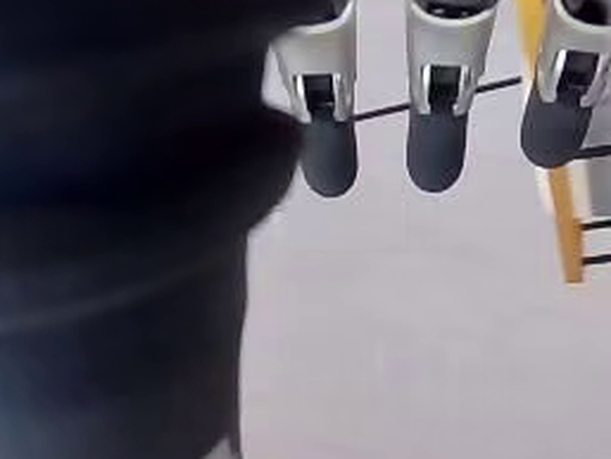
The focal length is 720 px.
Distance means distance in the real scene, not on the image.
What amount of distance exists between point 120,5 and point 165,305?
0.072ft

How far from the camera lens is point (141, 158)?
58 mm

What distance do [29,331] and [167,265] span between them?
11 mm

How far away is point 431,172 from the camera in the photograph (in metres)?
0.208

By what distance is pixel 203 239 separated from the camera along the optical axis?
0.061 m

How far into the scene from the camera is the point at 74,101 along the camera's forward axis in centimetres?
5.4

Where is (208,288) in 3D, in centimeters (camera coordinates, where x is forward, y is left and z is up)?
(6.1, 0.8, -0.5)

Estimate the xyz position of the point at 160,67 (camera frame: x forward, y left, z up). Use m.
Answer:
(0.057, 0.011, 0.012)

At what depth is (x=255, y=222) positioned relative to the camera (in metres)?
0.067

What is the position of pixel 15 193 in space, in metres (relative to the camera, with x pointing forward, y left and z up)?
(0.055, 0.021, 0.002)

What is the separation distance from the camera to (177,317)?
0.196ft

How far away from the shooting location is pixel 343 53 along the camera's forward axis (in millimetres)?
196

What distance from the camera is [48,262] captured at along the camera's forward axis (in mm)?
55

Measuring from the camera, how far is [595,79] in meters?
0.178
